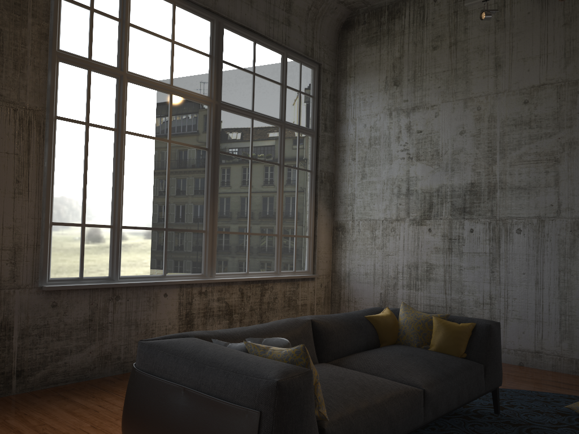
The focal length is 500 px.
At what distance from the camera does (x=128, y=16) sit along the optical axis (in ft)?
17.9

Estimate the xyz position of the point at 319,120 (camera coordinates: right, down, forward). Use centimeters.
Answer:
(48, -181, 801)

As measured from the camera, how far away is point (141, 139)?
220 inches

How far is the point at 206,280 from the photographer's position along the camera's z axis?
613cm

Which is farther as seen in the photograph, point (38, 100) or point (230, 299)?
point (230, 299)

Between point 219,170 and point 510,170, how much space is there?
3755 millimetres

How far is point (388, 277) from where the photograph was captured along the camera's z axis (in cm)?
756

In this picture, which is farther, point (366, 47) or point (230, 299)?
point (366, 47)

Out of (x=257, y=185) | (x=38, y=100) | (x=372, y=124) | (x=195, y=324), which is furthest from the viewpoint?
(x=372, y=124)

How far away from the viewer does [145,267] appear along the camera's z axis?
5649 millimetres

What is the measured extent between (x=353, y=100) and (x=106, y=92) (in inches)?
163

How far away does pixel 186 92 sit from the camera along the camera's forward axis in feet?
19.8

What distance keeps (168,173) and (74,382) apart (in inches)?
97.0

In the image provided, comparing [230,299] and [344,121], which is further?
[344,121]

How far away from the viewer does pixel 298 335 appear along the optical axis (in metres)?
3.74

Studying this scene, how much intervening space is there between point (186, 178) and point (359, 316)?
2.85m

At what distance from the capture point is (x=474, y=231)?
6.73 metres

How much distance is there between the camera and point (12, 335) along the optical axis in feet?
14.8

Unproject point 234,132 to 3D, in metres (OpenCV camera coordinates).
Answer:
(-0.73, -1.34, 6.68)

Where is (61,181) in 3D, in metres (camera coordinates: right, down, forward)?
(-2.24, -0.51, 4.92)

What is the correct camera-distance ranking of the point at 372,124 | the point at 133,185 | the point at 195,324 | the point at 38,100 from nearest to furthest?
the point at 38,100, the point at 133,185, the point at 195,324, the point at 372,124

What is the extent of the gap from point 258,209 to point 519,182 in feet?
11.3

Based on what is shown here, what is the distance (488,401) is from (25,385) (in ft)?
14.2
